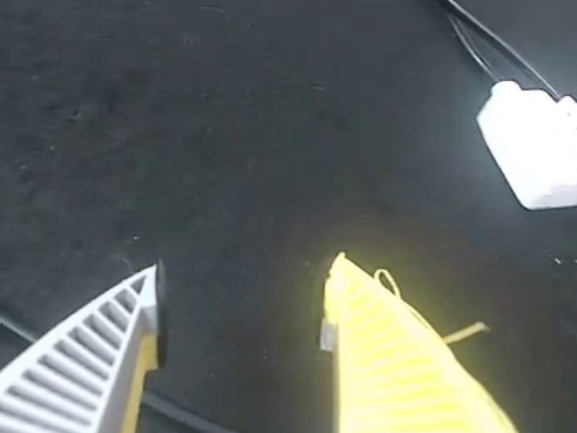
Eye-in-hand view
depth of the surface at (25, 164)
Roughly 204 millimetres.
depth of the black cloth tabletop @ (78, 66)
Roughly 231 millimetres.
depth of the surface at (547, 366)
Roughly 230 millimetres.
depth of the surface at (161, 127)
Roughly 229 millimetres.
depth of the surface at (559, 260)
Roughly 255 millimetres.
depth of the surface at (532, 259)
Roughly 251 millimetres.
